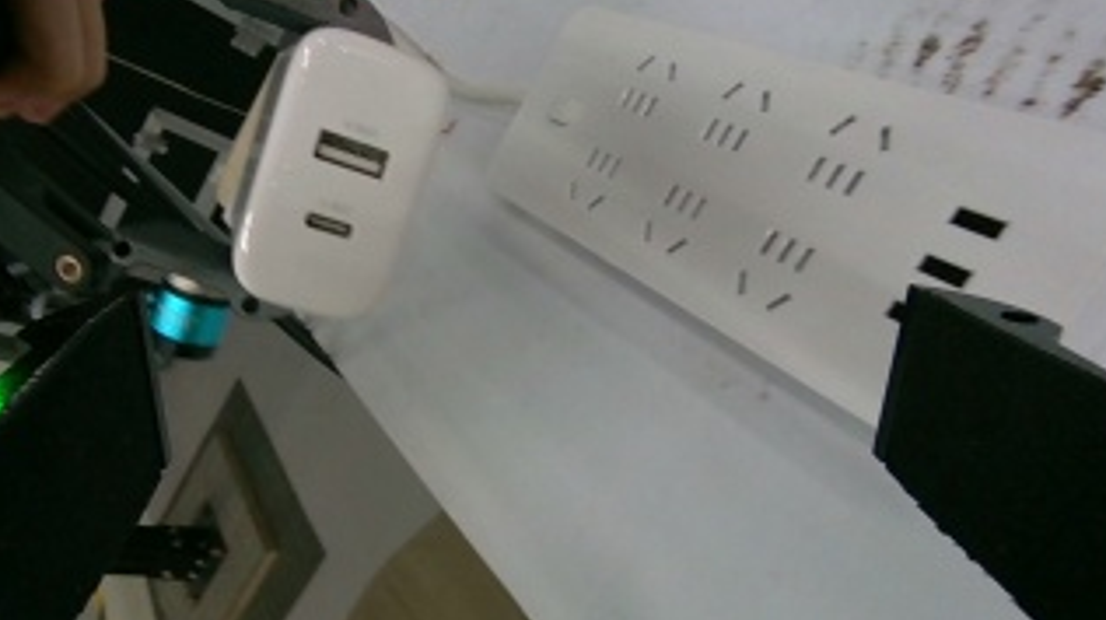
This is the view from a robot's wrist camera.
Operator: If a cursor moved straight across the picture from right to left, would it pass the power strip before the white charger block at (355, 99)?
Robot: yes
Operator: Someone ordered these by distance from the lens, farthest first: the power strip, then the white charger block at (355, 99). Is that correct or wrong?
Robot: correct
